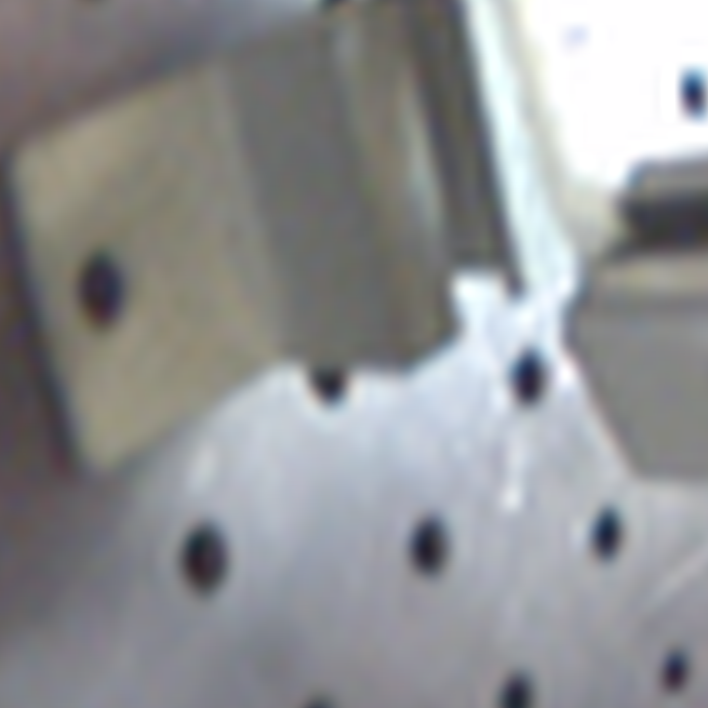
the surface at (153, 287) distance to camera: 16.0 cm
the surface at (313, 140) depth estimate: 15.2 cm
measured depth of the bracket located at (273, 247): 16.4 cm
camera depth of the surface at (33, 394): 15.5 cm
sensor-to-surface at (394, 140) distance: 14.9 cm
range to the surface at (180, 674): 16.8 cm
the surface at (420, 233) camera depth: 15.0 cm
